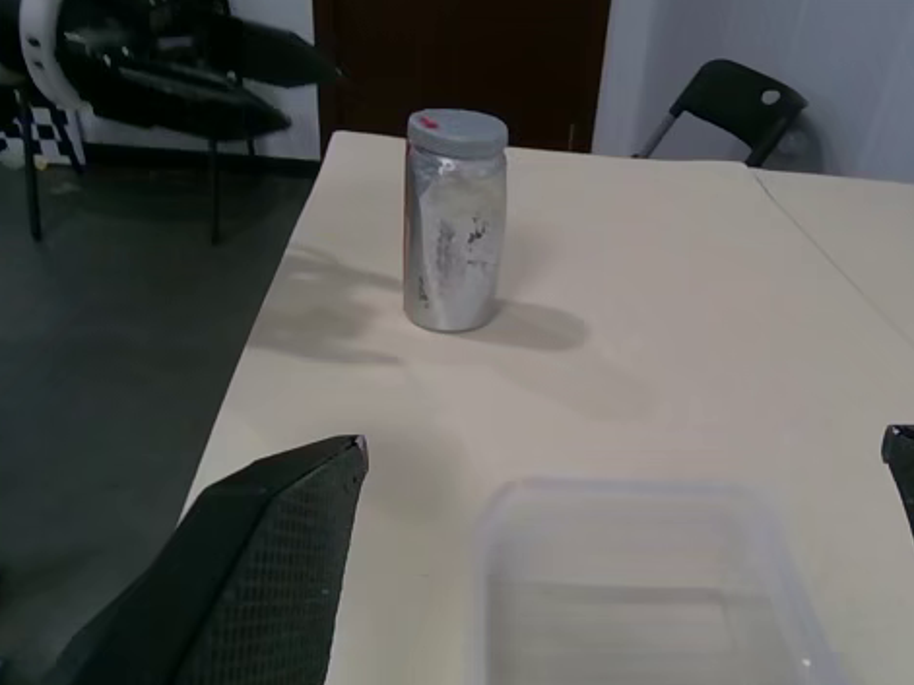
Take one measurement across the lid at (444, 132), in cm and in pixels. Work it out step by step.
True size: about 4.7 cm
Edges: (408, 128), (506, 139)
Apparent size = sqrt((506 - 408)^2 + (139 - 128)^2) = 99 px
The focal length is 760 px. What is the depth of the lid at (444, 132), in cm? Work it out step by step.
Distance from the camera = focal length * true size / apparent size = 760 * 4.7 / 99 = 36.1 cm
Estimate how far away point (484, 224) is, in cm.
38.2
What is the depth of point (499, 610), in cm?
26.2
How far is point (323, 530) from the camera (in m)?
0.09
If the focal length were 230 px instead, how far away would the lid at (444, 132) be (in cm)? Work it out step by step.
Distance from the camera = focal length * true size / apparent size = 230 * 4.7 / 99 = 10.9 cm
